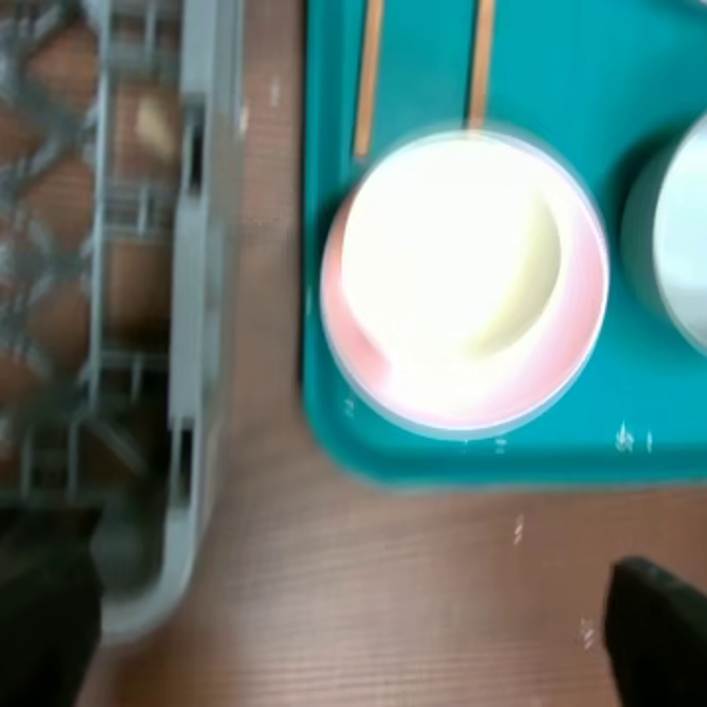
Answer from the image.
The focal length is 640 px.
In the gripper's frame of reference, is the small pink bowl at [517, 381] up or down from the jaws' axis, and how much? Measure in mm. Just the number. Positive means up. -58
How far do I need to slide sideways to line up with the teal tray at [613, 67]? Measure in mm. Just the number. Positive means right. +123
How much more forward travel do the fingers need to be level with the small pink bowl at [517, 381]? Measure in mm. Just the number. 170
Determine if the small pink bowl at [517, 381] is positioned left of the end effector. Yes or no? No
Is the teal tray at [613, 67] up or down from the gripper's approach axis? up
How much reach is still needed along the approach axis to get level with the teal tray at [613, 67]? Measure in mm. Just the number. 260
